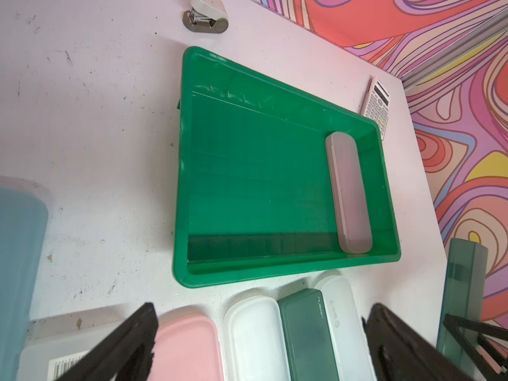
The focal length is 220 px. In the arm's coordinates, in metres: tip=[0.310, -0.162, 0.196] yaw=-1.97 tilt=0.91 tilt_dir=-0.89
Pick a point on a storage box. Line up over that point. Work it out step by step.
Storage box: at (286, 270)
Spot straight below the gripper: (176, 285)
Gap right in the image ~ 0.108 m
Gap up in the image ~ 0.015 m
Image right, in the arm's axes = (cos(yaw), sin(yaw)) = (cos(-1.97), sin(-1.97)) = (-0.389, -0.921)
Image up, in the arm's axes = (-sin(yaw), cos(yaw)) = (0.921, -0.389)
Move = gap right * image right + gap up * image up = 0.108 * (-0.389, -0.921) + 0.015 * (0.921, -0.389) = (-0.028, -0.105) m
New position = tip + move = (0.310, -0.162) + (-0.028, -0.105) = (0.282, -0.267) m
Distance to move = sqrt((-0.028)**2 + (-0.105)**2) = 0.109 m
Lined up to begin with (within 0.02 m)? 0.109 >= 0.02, so no
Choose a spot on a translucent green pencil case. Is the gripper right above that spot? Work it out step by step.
Translucent green pencil case: at (461, 287)
Spot straight below the gripper: (176, 285)
Gap right in the image ~ 0.342 m
Gap up in the image ~ -0.008 m
Image right, in the arm's axes = (cos(yaw), sin(yaw)) = (cos(-1.97), sin(-1.97)) = (-0.389, -0.921)
Image up, in the arm's axes = (-sin(yaw), cos(yaw)) = (0.921, -0.389)
Move = gap right * image right + gap up * image up = 0.342 * (-0.389, -0.921) + (-0.008) * (0.921, -0.389) = (-0.140, -0.312) m
New position = tip + move = (0.310, -0.162) + (-0.140, -0.312) = (0.170, -0.474) m
Distance to move = sqrt((-0.140)**2 + (-0.312)**2) = 0.342 m
Lined up (within 0.02 m)? 0.342 >= 0.02, so no
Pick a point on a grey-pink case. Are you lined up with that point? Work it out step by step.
Grey-pink case: at (348, 193)
Spot straight below the gripper: (176, 285)
Gap right in the image ~ 0.278 m
Gap up in the image ~ 0.137 m
Image right, in the arm's axes = (cos(yaw), sin(yaw)) = (cos(-1.97), sin(-1.97)) = (-0.389, -0.921)
Image up, in the arm's axes = (-sin(yaw), cos(yaw)) = (0.921, -0.389)
Move = gap right * image right + gap up * image up = 0.278 * (-0.389, -0.921) + 0.137 * (0.921, -0.389) = (0.018, -0.309) m
New position = tip + move = (0.310, -0.162) + (0.018, -0.309) = (0.328, -0.471) m
Distance to move = sqrt(0.018**2 + (-0.309)**2) = 0.310 m
Lined up (within 0.02 m)? 0.310 >= 0.02, so no
